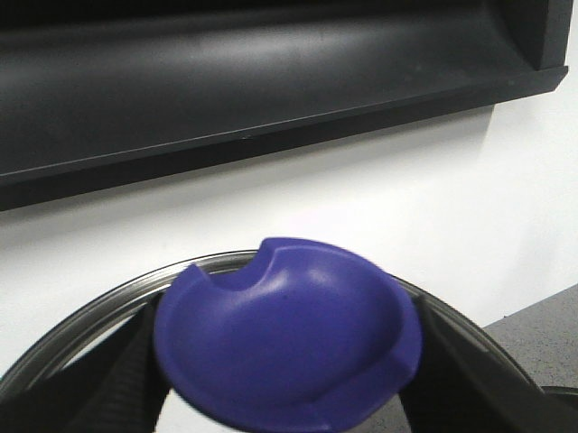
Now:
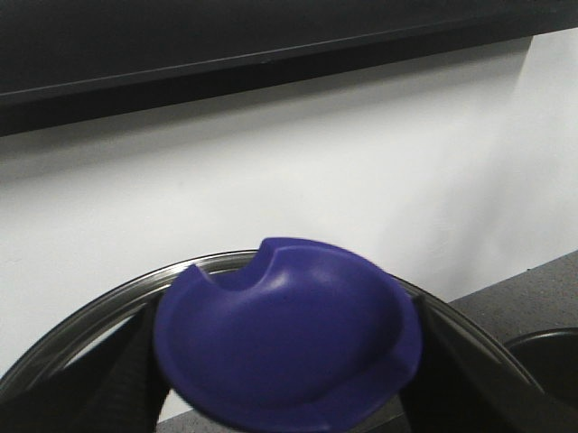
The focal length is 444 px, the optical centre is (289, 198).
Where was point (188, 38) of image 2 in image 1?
[172, 117]
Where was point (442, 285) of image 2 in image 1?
hidden
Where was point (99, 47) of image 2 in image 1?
[88, 128]
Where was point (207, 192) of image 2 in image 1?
[189, 253]
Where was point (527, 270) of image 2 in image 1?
[504, 317]
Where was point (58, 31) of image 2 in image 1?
[48, 113]
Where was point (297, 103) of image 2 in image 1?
[276, 166]
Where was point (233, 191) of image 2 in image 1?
[215, 251]
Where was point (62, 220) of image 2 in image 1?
[46, 286]
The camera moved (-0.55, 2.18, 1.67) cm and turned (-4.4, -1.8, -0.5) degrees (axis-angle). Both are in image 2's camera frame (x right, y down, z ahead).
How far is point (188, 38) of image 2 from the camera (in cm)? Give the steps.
In image 1: (172, 117)
Lens distortion: small
With the camera's turn undone = (172, 117) rotated by (4.4, 1.8, 0.5) degrees = (186, 81)
Disparity in y = 81 - 38 = 43 px
Pixels from centre = 81 - 198 = -117 px
Depth = (focal length * move down - pixels from centre * move ahead) / disparity = (444 * 2.18 - (-117) * 1.67) / 43 = (967.92 - (-195.39)) / 43 = 1163.31 / 43 = 27.1 cm
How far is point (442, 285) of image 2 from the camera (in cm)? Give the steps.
In image 1: hidden, so can't triangulate
Estimated depth: about 52.6 cm
